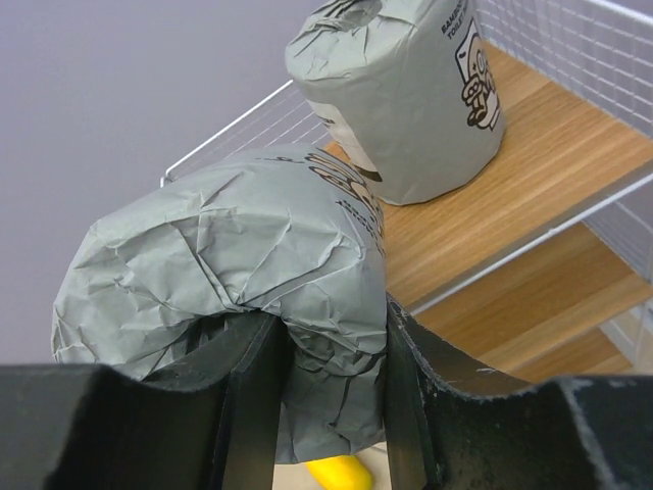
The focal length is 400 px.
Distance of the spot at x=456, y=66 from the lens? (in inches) 8.4
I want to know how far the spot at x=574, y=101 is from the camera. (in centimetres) 25.8
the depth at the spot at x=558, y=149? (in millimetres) 247
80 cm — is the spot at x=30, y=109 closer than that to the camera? Yes.
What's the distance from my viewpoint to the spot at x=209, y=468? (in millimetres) 62
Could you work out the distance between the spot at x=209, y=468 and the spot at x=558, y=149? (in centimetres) 26.2
